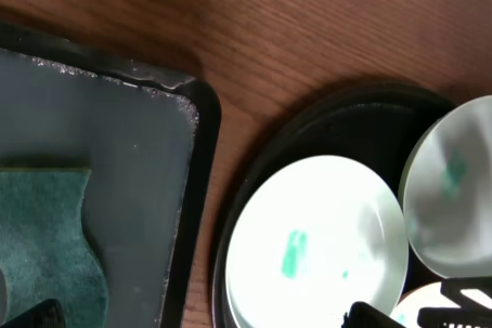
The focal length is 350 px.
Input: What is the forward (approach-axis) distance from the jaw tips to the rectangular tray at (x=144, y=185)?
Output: 175 mm.
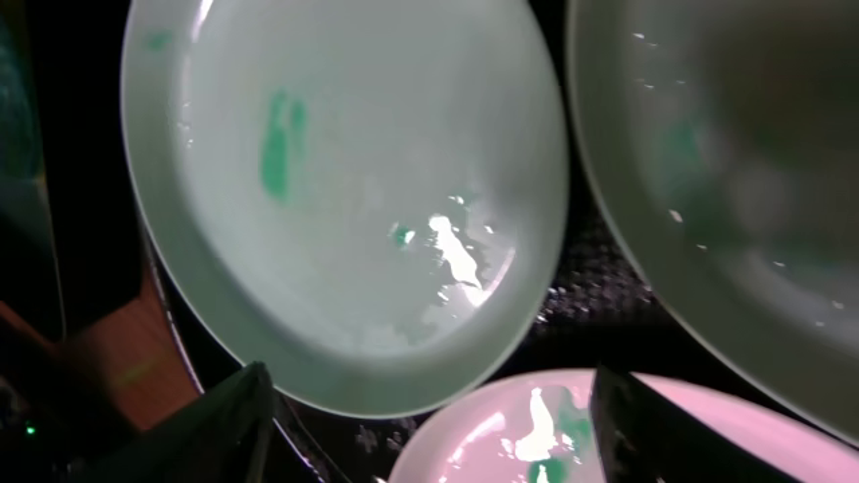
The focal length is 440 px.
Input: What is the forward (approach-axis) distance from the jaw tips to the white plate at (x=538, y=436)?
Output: 38 mm.
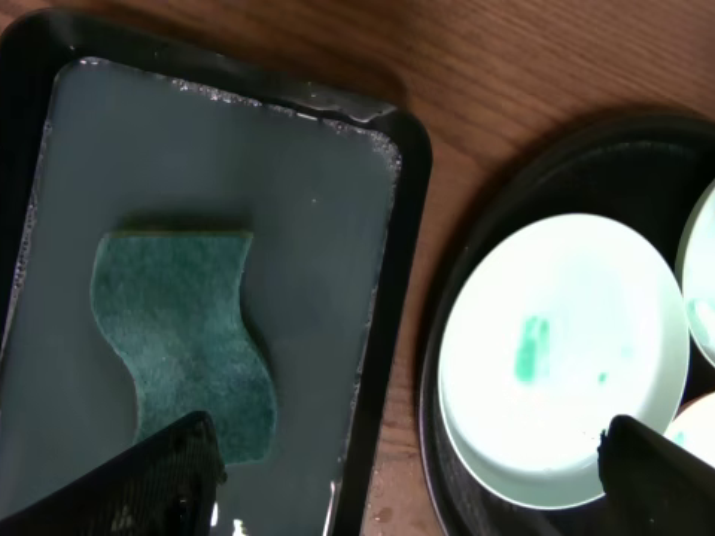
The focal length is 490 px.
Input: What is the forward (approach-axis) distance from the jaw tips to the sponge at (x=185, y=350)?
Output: 120 mm.
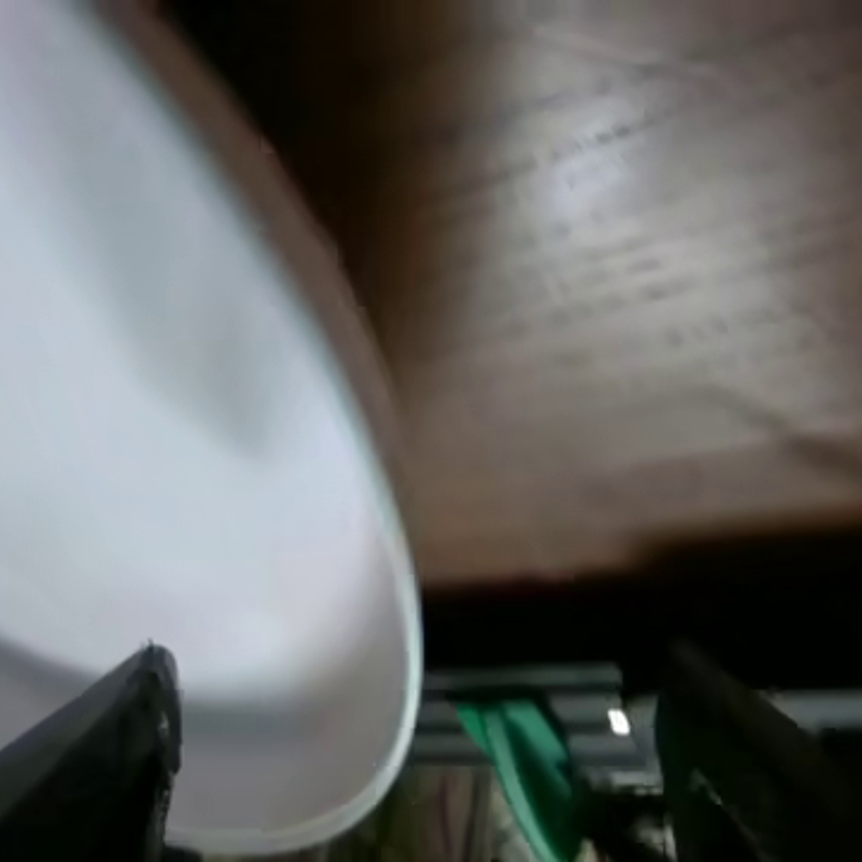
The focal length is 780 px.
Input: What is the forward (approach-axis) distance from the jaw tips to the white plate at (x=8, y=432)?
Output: 79 mm.
